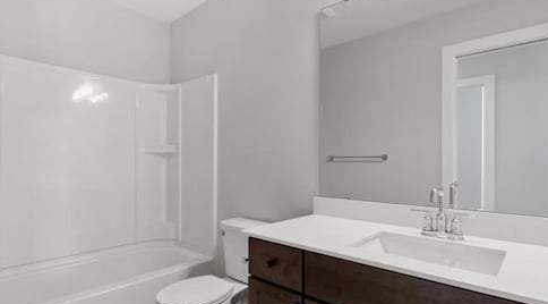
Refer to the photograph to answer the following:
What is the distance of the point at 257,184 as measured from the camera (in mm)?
2196

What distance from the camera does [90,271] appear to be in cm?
244

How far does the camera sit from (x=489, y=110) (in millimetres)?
1280

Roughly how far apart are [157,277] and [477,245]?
1.93m

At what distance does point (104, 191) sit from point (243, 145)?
4.14ft

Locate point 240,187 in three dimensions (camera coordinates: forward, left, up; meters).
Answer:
(2.32, 0.24, -0.26)

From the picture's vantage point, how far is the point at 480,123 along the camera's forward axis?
4.27 ft

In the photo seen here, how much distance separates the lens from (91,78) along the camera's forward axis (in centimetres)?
257

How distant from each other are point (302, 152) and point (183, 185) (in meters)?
1.34

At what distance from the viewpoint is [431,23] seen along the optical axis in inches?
57.3

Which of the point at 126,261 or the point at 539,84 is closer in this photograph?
the point at 539,84

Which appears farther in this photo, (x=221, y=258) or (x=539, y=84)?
(x=221, y=258)

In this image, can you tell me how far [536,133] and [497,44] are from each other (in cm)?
37

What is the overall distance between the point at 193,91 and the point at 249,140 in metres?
0.83

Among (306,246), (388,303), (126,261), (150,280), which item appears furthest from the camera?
(126,261)

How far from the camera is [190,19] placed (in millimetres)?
2874

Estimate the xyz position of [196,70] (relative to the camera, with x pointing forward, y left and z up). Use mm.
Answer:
(2800, 663, 690)

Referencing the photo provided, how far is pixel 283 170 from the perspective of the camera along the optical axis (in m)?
2.03

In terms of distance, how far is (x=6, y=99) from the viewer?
2.18 metres

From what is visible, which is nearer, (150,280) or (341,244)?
(341,244)

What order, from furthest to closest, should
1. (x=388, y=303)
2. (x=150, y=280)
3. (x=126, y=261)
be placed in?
(x=126, y=261)
(x=150, y=280)
(x=388, y=303)

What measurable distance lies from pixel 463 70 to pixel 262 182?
1315 mm

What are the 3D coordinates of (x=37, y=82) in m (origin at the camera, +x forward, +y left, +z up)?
(2.32, 1.66, 0.49)
